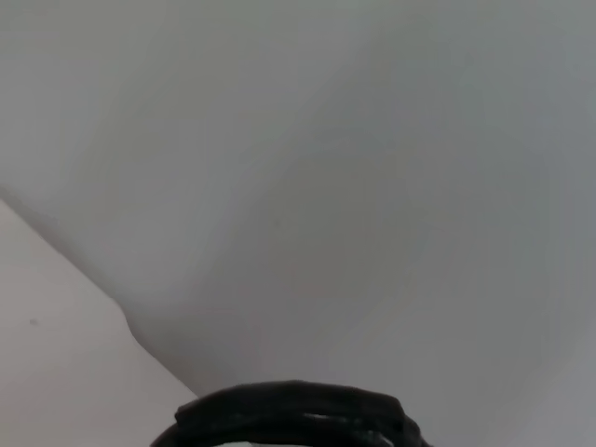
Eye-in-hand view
<question>From where this photo was taken, how far away is the spot at pixel x=428, y=310?
[1] 44.8 cm
[2] 21.7 cm
[3] 92.7 cm</question>
<answer>1</answer>
<question>From where this photo was taken, how far away is the spot at pixel x=327, y=273?
[1] 83.4 cm
[2] 48.1 cm</question>
<answer>2</answer>
<question>From where this photo was taken, how far away is the spot at pixel x=222, y=297?
[1] 93.8 cm
[2] 28.6 cm
[3] 169.7 cm
[4] 51.8 cm</question>
<answer>4</answer>
<question>From where this photo was taken, how far away is the spot at pixel x=242, y=177?
[1] 8.3 cm
[2] 51.4 cm
[3] 15.2 cm
[4] 28.0 cm</question>
<answer>2</answer>
<question>From where this photo was taken, how far away is the spot at pixel x=20, y=41?
[1] 61.6 cm
[2] 33.5 cm
[3] 18.2 cm</question>
<answer>1</answer>
